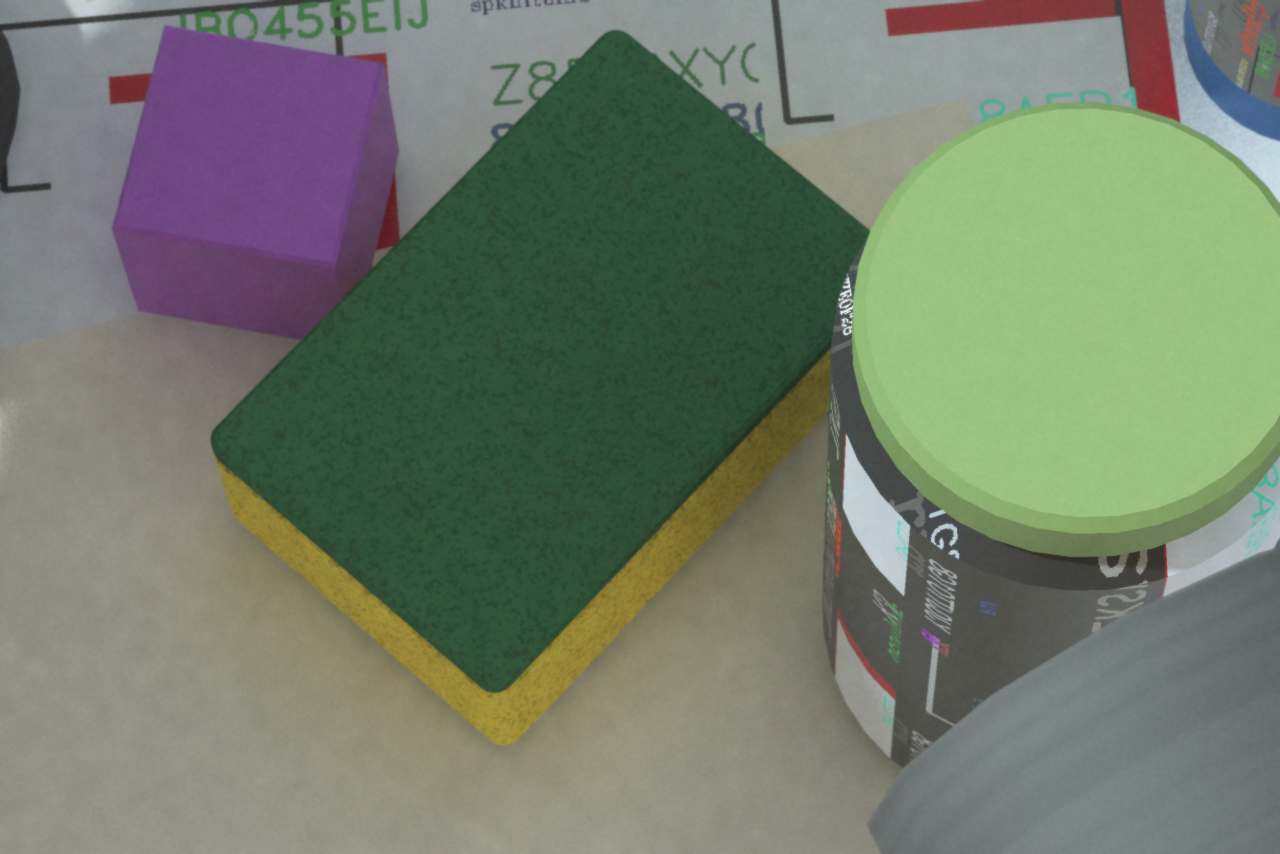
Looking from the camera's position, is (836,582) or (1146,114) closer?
(1146,114)

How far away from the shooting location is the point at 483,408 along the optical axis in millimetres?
870

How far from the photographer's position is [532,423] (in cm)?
86.9

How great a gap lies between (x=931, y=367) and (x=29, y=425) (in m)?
0.230

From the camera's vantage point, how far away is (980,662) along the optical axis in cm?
79.9

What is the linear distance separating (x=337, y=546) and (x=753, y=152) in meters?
0.106

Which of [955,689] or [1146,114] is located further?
[955,689]

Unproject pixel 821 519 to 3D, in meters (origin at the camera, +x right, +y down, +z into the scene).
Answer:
(0.034, 0.017, 0.903)

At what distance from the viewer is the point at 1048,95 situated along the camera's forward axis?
36.70 inches

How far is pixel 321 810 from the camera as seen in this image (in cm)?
88.5

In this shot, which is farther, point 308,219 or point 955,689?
point 308,219

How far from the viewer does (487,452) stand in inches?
34.14

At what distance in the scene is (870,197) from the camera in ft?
3.035

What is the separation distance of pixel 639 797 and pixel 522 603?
5.0 centimetres

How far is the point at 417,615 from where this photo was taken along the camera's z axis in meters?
0.857

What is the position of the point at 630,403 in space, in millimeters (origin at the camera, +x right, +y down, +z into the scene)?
(-2, -4, 870)

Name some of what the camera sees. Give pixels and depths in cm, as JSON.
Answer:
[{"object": "sponge", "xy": [549, 386], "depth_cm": 87.1}, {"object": "jar", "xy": [1043, 404], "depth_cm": 74.5}]

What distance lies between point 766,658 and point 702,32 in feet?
0.419
